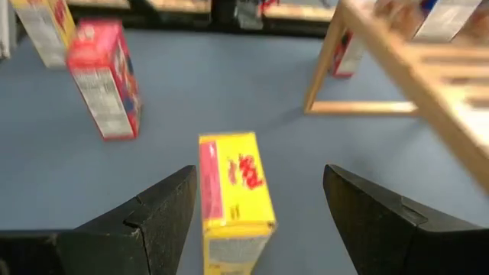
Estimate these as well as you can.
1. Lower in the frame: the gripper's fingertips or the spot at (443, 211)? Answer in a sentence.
In the frame, the spot at (443, 211) appears lower than the gripper's fingertips.
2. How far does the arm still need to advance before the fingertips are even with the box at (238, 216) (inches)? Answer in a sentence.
It's 0.8 in.
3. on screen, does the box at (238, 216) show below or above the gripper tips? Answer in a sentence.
The box at (238, 216) appears below the gripper tips in the photo.
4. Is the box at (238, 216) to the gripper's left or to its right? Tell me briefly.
Left, judging by the image.
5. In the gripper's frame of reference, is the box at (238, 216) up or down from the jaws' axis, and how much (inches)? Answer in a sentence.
It's 1.4 in down.
